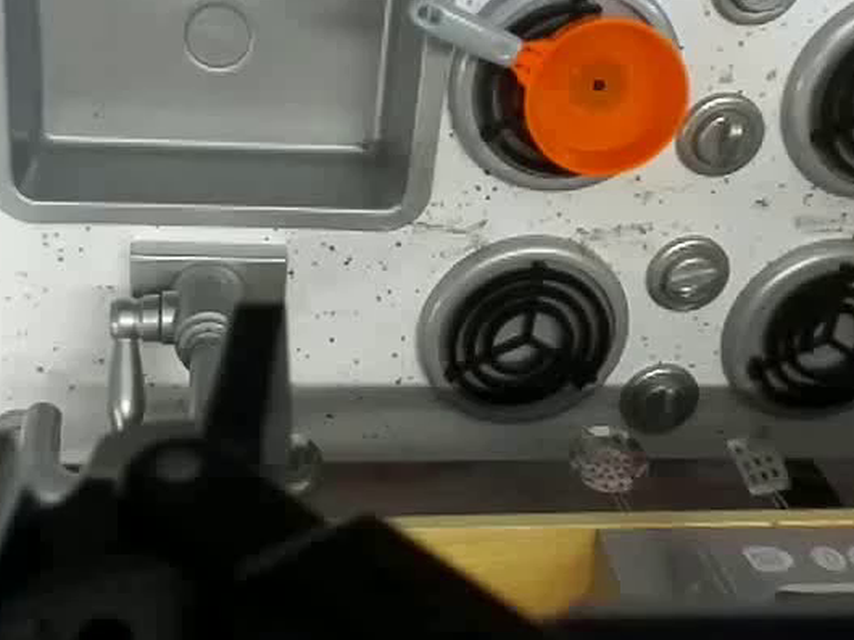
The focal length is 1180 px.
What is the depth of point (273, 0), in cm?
70.2
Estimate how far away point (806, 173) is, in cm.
71.4
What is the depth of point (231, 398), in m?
0.127
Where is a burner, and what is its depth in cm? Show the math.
Position in the image: (524, 313)
Endpoints: (422, 363), (621, 296)
Size in the image = √((621 − 422)² + (363 − 296)²) = 210 px
True size ≈ 13.0 cm
Distance from the camera = focal length × true size ÷ size in the image = 1180 × 13.0 ÷ 210 = 73.0 cm
